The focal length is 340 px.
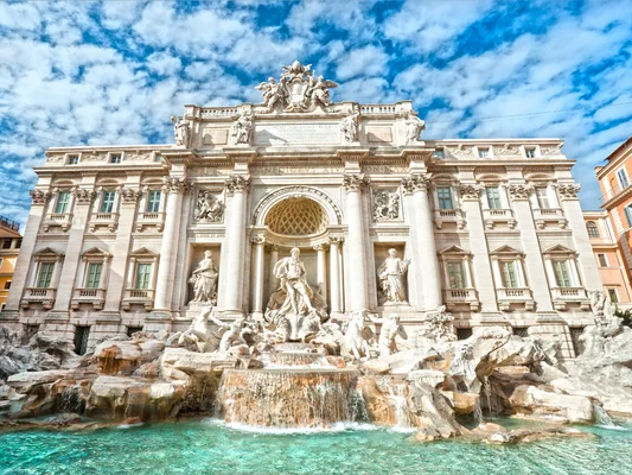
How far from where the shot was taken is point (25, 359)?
48.4 feet

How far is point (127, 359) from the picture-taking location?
1178 centimetres

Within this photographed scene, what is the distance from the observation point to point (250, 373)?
9.71 m

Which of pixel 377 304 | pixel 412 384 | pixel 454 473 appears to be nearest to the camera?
pixel 454 473

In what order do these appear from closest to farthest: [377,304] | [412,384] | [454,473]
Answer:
[454,473]
[412,384]
[377,304]

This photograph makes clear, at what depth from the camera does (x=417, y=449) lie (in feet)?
23.9

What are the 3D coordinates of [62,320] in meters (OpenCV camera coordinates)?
(-13.18, 4.27, 17.36)

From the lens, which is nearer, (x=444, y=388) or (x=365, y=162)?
(x=444, y=388)

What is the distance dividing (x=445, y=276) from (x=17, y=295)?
2289 cm

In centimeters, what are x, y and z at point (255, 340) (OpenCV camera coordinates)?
(-258, 434, 1450)

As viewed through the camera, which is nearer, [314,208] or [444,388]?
[444,388]

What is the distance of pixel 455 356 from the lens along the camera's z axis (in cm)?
1105

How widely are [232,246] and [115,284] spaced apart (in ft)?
22.2

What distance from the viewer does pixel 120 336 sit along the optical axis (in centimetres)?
1520

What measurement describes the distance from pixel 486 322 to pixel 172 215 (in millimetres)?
17152

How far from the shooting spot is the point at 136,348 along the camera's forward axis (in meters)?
12.4

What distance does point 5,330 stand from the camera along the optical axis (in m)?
16.4

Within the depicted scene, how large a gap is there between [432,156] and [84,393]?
19.4 meters

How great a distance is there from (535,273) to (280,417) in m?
15.9

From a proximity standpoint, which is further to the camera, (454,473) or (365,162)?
(365,162)

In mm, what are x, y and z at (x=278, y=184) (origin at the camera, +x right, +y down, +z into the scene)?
(-2169, -2991, 19384)

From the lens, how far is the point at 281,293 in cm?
1777

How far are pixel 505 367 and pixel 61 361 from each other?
19171 millimetres
